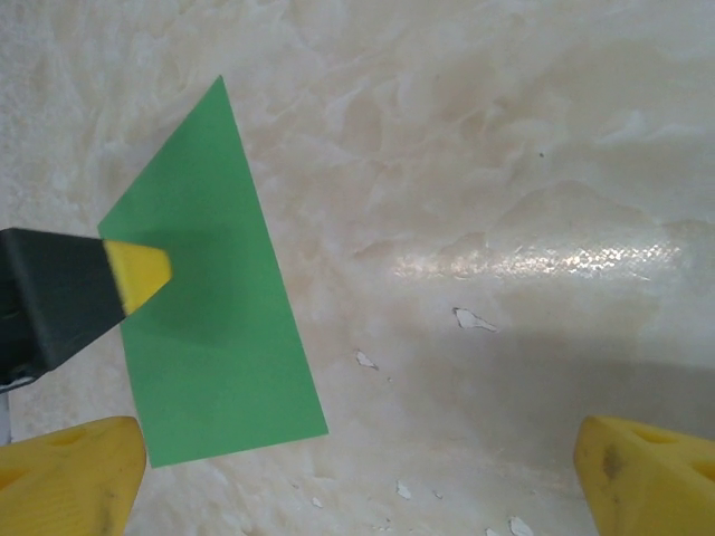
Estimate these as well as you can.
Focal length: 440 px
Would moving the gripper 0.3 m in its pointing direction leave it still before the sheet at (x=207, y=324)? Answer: nope
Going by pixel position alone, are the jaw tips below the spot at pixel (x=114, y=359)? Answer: yep
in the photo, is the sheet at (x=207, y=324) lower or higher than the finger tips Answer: higher
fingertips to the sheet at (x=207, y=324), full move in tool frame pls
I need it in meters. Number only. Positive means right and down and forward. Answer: -0.090, 0.069, 0.154
